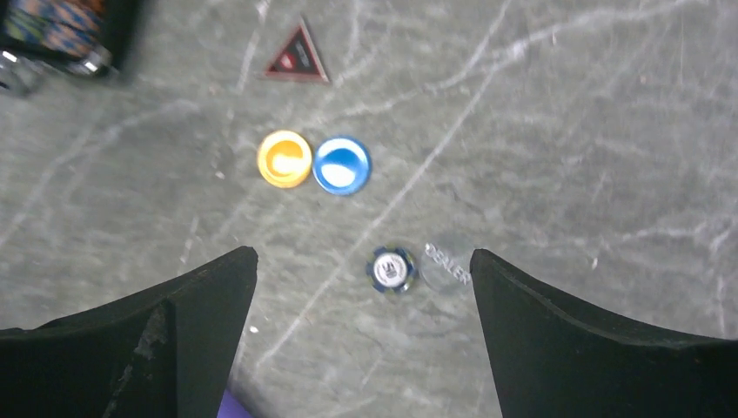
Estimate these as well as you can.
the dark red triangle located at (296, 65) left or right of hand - Left
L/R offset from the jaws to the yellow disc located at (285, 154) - 75 mm to the left
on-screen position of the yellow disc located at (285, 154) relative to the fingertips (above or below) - Above
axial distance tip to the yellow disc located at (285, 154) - 169 mm
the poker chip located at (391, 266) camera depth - 307 mm
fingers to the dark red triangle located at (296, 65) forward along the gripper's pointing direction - 236 mm
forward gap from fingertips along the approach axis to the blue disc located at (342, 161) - 159 mm
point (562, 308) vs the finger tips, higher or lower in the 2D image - Lower
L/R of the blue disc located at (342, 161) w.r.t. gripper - Left
